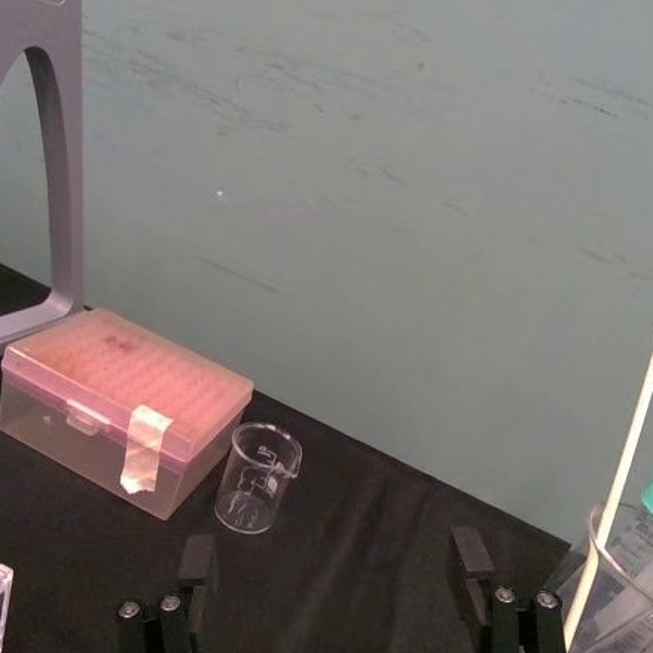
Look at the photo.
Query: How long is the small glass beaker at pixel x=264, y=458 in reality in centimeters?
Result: 6.0 cm
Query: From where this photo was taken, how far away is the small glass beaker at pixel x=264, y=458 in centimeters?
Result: 33.6 cm
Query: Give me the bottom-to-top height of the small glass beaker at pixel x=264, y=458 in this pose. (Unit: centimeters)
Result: 4.6 cm
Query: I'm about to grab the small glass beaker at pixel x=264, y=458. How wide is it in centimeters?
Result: 3.4 cm
